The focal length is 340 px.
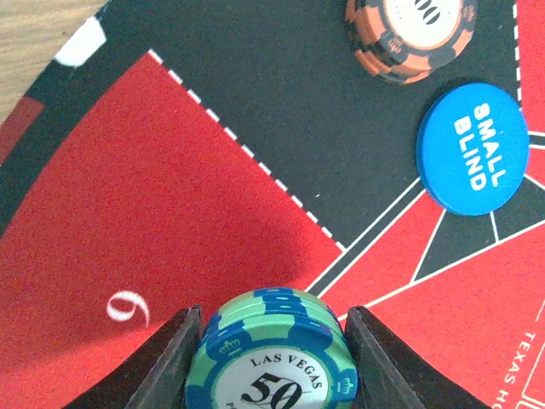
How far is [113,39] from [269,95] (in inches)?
1.85

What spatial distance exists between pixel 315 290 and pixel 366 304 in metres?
0.02

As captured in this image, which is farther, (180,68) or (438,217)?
(438,217)

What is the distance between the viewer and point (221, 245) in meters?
0.11

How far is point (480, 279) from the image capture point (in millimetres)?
133

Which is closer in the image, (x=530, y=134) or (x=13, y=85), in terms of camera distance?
(x=13, y=85)

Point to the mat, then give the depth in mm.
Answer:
[128, 196], 98 mm

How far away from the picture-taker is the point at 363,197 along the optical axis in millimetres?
116

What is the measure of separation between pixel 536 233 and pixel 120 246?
0.526ft

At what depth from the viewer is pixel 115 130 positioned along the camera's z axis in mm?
95

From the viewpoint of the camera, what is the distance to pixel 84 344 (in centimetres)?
9.8

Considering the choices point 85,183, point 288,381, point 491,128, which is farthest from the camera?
point 491,128

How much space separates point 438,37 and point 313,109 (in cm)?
4.4

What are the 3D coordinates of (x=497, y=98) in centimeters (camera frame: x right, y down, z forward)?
(8.4, -4.1, 12.2)

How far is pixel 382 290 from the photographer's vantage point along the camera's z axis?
122 mm

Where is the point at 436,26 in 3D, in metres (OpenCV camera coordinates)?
(0.051, -0.056, 0.102)

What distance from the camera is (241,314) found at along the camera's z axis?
74mm

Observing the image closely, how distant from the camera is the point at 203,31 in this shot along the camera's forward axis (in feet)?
0.32
